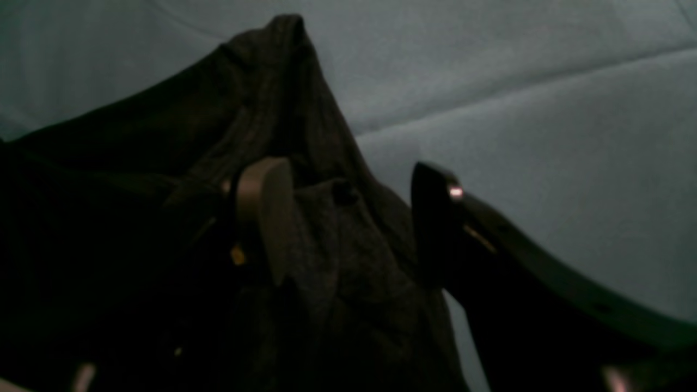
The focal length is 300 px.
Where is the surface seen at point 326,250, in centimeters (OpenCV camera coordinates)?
(-1.1, 2.6, 14.5)

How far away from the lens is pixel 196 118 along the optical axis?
0.602 ft

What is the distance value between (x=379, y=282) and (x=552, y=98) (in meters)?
0.159

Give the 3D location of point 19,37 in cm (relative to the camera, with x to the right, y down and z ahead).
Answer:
(-27.2, -13.1, 23.9)

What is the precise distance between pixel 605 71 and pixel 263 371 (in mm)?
261

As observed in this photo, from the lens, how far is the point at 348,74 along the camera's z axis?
0.201 meters

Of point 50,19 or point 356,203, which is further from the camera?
point 50,19

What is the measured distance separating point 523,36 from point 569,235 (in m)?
0.133

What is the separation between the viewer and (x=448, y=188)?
8.4 centimetres

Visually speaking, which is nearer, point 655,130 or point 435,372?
point 435,372

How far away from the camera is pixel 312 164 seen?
160 millimetres

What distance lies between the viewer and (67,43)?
0.754ft

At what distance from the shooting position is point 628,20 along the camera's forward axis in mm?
194

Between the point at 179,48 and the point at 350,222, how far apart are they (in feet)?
0.613

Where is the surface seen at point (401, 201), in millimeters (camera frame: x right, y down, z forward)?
(27, 2, 155)

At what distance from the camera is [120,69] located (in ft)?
0.714

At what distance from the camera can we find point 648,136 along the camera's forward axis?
175 mm

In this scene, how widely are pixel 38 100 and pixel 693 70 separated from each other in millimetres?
452

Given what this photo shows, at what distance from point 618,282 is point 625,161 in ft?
0.231

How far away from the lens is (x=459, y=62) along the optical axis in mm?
197

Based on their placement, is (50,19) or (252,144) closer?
(252,144)
